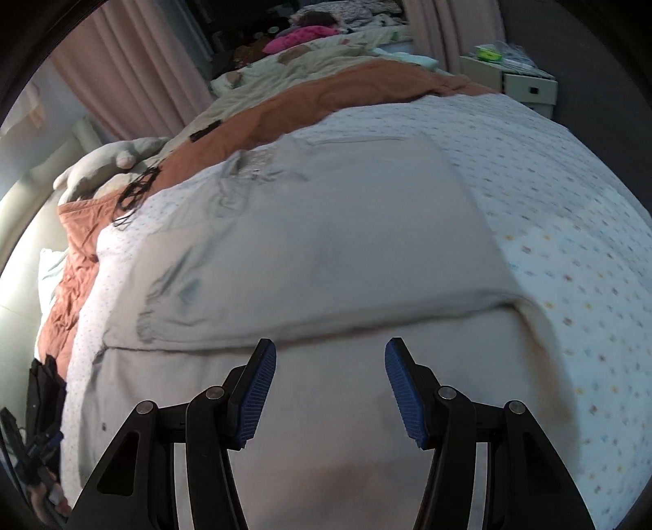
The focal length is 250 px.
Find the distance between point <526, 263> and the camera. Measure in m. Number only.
0.190
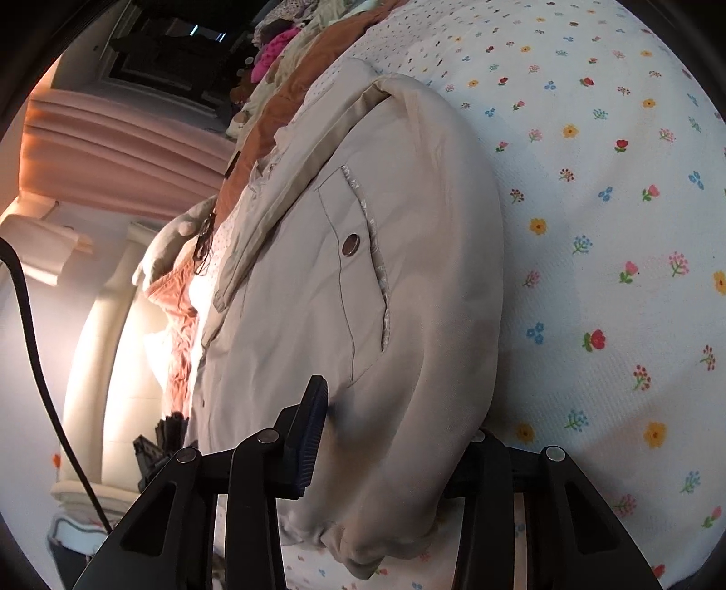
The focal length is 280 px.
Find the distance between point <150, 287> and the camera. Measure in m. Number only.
0.985
